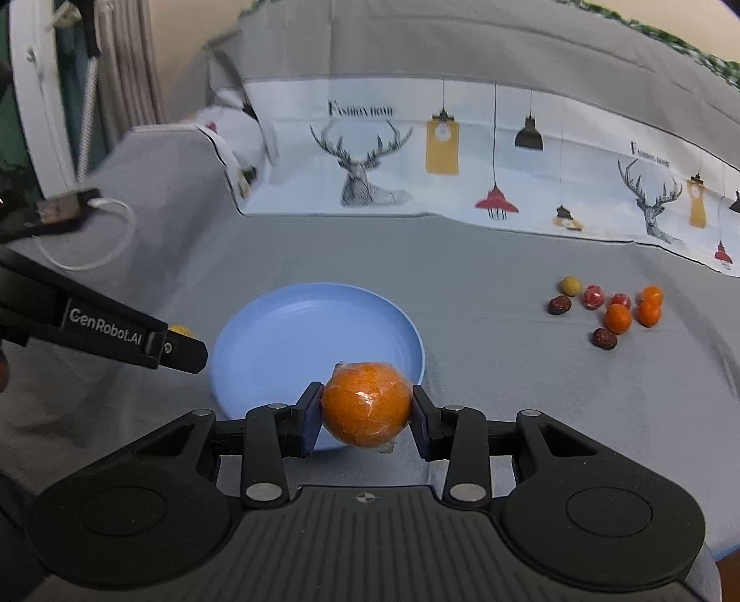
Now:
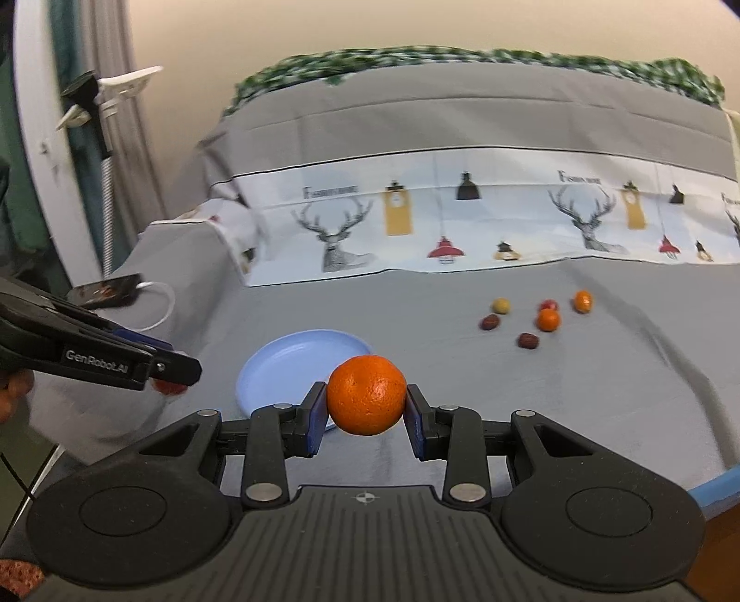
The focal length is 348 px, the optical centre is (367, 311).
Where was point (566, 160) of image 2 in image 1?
[640, 133]
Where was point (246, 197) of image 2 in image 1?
[255, 107]
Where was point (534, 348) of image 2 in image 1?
[611, 350]
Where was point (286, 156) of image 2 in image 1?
[311, 63]
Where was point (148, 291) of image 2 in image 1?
[106, 211]
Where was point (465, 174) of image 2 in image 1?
[529, 119]
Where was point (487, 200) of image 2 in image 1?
[549, 154]
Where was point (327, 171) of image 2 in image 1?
[361, 86]
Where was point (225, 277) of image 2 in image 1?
[214, 199]
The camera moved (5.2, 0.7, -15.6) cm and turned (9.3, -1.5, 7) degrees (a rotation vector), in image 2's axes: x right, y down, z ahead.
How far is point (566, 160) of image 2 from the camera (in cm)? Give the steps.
Match in image 1: (640, 133)
Lens distortion: too large to triangulate
Depth ≈ 67.0 cm
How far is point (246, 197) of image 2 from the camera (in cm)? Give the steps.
Match in image 1: (255, 107)
Lens distortion: too large to triangulate
Depth ≈ 78.1 cm
